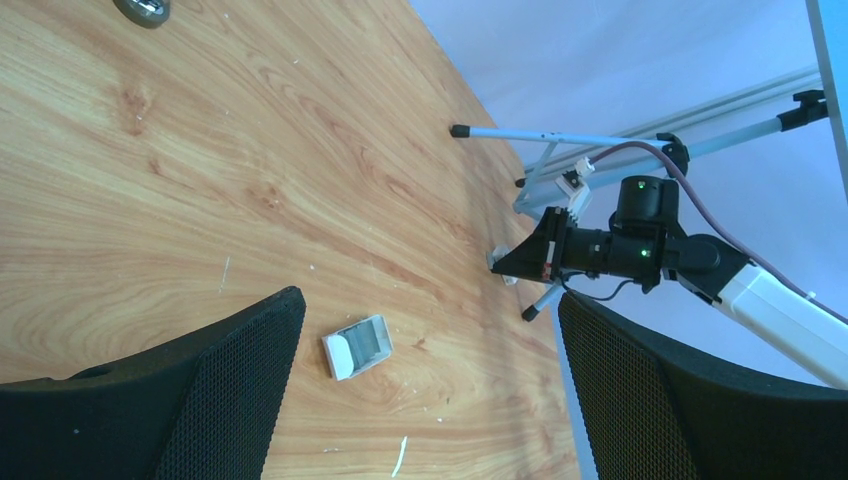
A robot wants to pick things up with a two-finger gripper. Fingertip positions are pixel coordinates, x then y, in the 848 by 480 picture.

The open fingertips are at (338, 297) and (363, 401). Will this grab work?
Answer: Yes

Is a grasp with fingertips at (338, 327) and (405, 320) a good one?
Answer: No

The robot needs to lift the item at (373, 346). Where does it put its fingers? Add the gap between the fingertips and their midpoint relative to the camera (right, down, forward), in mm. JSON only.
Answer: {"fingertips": [[340, 312], [361, 385]], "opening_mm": 55, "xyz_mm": [-58, 75, 311]}

